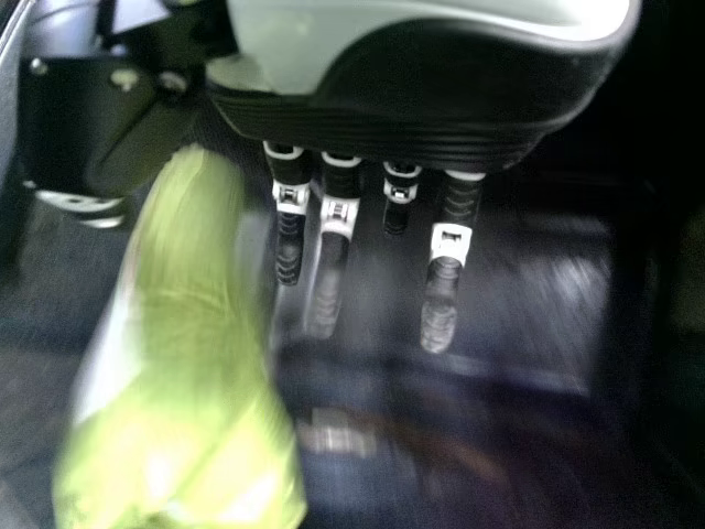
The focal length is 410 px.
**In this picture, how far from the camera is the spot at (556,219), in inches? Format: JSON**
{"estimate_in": 11.8}

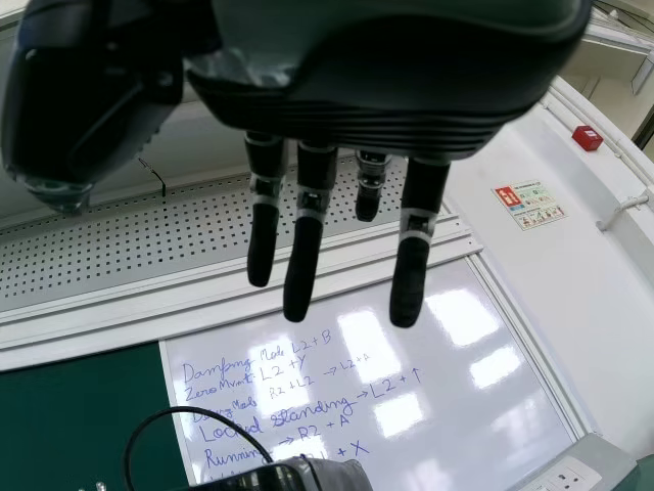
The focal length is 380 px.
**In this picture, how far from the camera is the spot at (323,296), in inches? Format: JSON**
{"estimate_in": 40.2}

